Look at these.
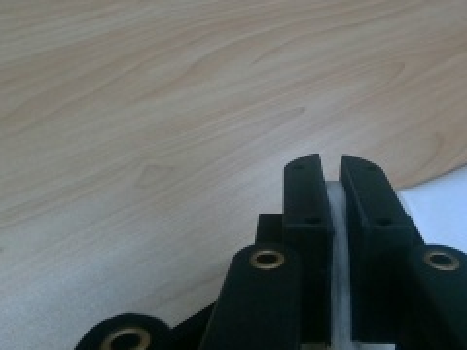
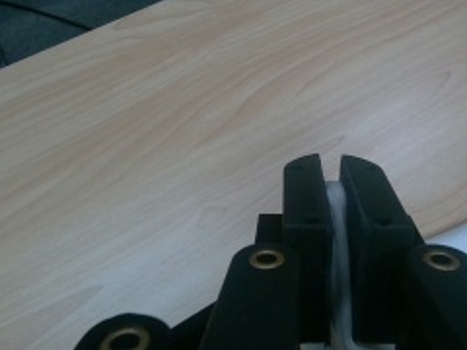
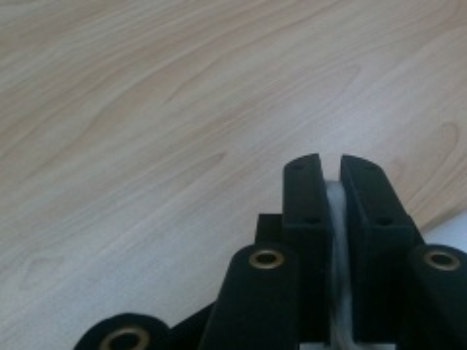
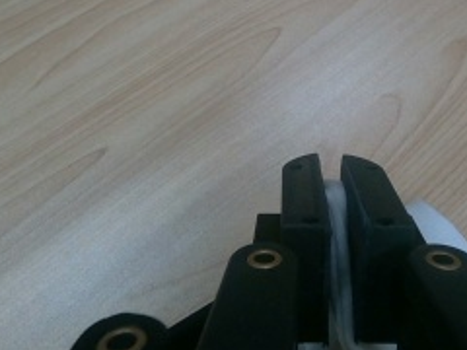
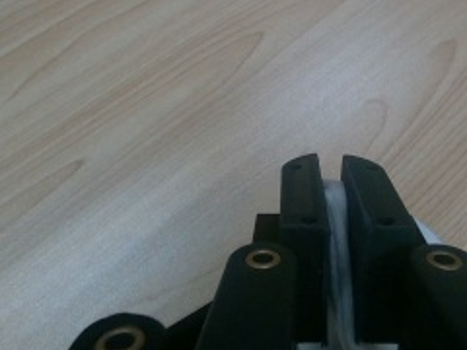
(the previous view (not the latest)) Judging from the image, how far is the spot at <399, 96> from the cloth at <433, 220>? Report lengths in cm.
7.7
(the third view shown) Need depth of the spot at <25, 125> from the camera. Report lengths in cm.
24.5
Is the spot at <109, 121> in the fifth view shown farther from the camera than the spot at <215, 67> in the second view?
nope
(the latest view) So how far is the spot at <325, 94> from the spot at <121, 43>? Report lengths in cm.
9.8
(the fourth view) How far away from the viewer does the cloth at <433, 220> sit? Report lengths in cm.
12.8
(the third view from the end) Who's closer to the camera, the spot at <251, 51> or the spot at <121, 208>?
spot at <121, 208>
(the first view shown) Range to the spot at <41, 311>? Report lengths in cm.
18.8
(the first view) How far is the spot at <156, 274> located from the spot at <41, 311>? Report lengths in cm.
4.7
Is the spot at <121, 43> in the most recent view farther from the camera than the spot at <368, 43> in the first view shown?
nope
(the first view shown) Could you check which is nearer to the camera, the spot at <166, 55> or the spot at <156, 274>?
spot at <156, 274>
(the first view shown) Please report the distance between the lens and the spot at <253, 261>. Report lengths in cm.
7.2
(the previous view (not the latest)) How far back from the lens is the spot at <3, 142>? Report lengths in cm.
19.1
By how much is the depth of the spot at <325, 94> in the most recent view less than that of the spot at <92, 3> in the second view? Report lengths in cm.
123.0
